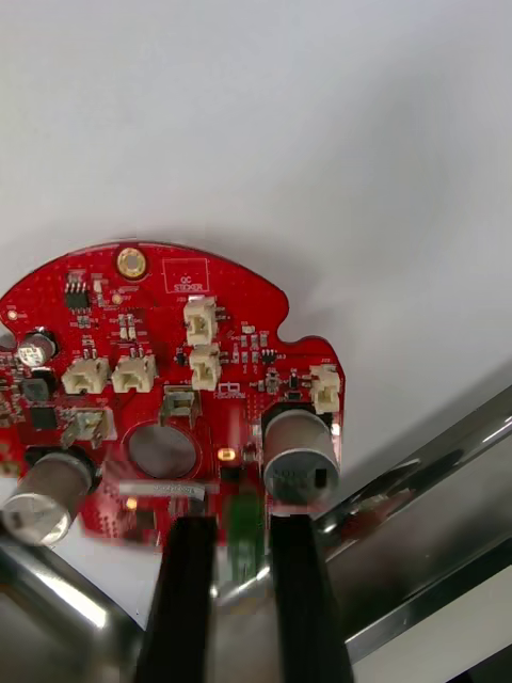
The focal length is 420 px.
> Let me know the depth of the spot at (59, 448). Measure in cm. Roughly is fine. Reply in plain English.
Relative to the camera, the spot at (59, 448) sits at a depth of 10 centimeters.
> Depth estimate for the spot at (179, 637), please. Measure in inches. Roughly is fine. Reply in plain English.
The distance between the lens and the spot at (179, 637) is 3 inches.
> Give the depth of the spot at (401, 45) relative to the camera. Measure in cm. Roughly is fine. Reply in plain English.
From where the picture was taken, the spot at (401, 45) is about 9 centimeters away.
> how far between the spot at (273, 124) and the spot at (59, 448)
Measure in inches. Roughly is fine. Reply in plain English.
A straight line from the spot at (273, 124) to the spot at (59, 448) would be 4 inches long.
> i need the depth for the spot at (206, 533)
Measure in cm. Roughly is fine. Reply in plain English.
The distance between the lens and the spot at (206, 533) is 10 centimeters.
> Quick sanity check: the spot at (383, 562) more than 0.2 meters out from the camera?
nope
